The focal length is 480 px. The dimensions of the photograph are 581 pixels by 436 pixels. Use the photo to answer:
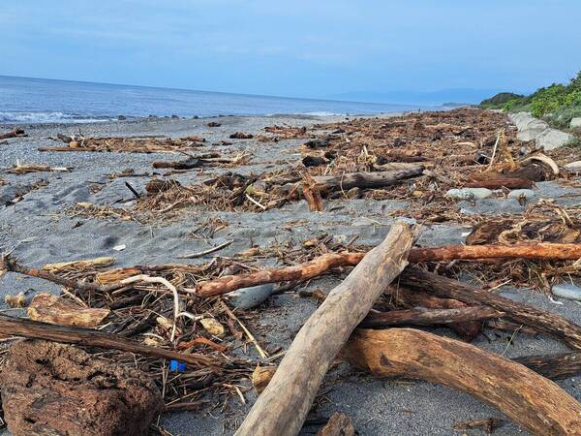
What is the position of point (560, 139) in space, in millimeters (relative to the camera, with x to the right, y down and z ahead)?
(5633, -1650, 10214)

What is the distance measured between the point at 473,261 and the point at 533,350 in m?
0.98

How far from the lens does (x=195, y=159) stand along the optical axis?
9468 mm

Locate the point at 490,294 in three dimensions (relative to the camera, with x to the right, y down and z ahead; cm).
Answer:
(107, 41, 260)

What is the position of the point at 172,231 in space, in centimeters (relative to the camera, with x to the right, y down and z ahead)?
(-117, 13, 477)

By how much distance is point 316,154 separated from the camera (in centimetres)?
976

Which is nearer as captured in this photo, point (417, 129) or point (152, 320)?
point (152, 320)

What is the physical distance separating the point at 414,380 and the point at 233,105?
242 ft

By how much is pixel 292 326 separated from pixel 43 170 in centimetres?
803

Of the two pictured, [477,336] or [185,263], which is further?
[185,263]

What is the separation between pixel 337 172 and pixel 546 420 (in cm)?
523

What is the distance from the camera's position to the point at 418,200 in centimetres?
554

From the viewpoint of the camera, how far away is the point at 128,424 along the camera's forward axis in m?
1.83

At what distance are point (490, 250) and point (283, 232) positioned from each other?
6.25 ft

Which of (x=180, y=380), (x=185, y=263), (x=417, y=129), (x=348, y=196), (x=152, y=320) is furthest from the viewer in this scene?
(x=417, y=129)

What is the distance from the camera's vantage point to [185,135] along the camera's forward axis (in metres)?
17.7

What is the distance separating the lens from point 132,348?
2.27 meters

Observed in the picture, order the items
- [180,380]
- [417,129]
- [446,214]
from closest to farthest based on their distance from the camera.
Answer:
[180,380] < [446,214] < [417,129]

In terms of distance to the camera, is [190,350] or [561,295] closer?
[190,350]

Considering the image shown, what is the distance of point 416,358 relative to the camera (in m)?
2.12

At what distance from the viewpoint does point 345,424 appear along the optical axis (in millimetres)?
1865

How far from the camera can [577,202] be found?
5.04 metres

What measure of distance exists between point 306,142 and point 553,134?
5734mm
